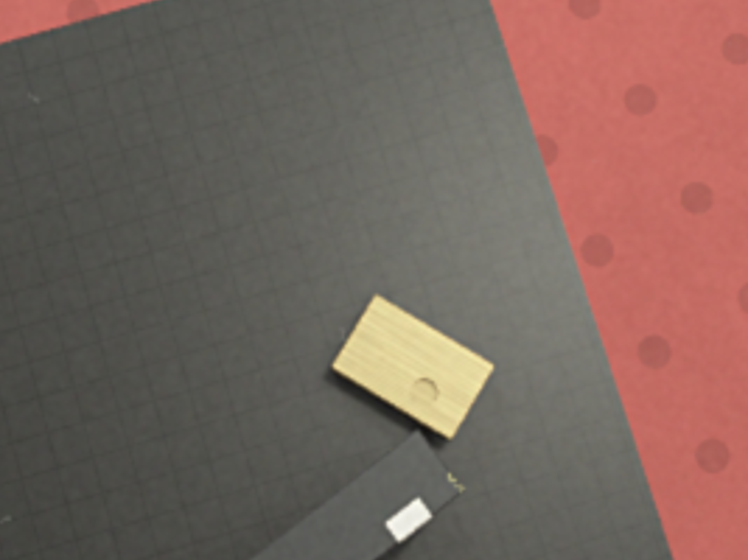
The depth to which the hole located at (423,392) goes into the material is 0.4 cm.
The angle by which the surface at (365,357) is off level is 0°.
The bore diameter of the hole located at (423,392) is 1.3 cm.
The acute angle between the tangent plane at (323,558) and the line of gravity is 90°.
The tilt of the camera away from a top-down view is 8°.
